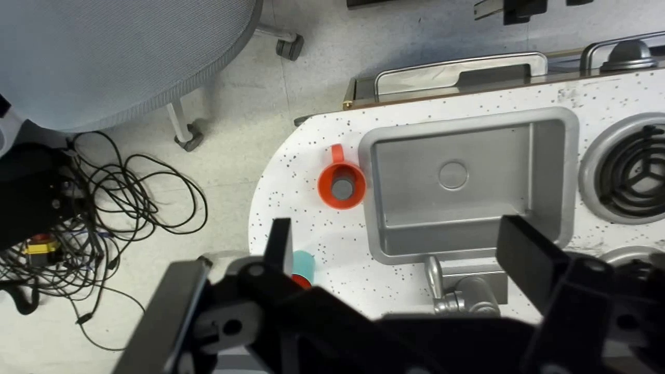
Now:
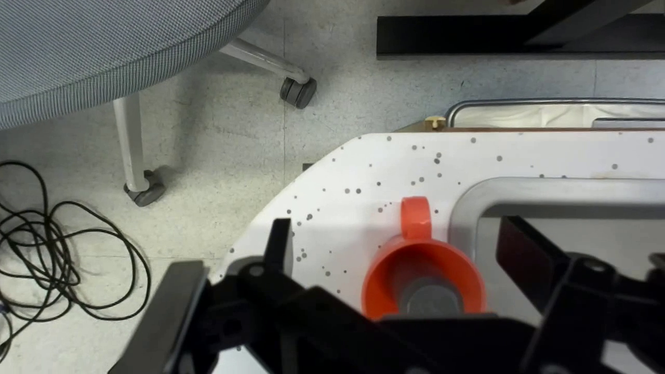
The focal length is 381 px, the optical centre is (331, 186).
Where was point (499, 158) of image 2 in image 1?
[376, 119]
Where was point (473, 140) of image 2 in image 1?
[363, 112]
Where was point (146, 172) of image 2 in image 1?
[188, 126]
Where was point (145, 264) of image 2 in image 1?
[200, 192]
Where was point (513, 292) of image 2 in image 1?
[409, 179]
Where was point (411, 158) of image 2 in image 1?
[336, 124]
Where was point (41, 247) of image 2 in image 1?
[125, 190]
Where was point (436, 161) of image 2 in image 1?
[348, 124]
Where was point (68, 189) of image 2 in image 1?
[133, 145]
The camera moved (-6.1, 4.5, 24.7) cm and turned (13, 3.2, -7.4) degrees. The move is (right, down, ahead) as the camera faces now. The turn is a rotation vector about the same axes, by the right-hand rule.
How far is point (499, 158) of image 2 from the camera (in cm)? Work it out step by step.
In image 1: (376, 119)
Lens distortion: small
Without the rotation = (376, 119) rotated by (-13, -3.2, 7.4) degrees = (357, 211)
Shift in x = 357 − 499 = -142 px
Pixels from centre = 357 − 331 = 26 px
Depth = (focal length × move right − pixels from centre × move ahead) ÷ shift = (381 × (-6.1) − 26 × 24.7) ÷ (-142) = (-2324.1 − 642.2) ÷ (-142) = -2966.3 ÷ (-142) = 20.9 cm
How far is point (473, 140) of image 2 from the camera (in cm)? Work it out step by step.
In image 1: (363, 112)
Lens distortion: small
Without the rotation = (363, 112) rotated by (-13, -3.2, 7.4) degrees = (345, 203)
Shift in x = 345 − 473 = -128 px
Pixels from centre = 345 − 331 = 14 px
Depth = (focal length × move right − pixels from centre × move ahead) ÷ shift = (381 × (-6.1) − 14 × 24.7) ÷ (-128) = (-2324.1 − 345.8) ÷ (-128) = -2669.9 ÷ (-128) = 20.9 cm
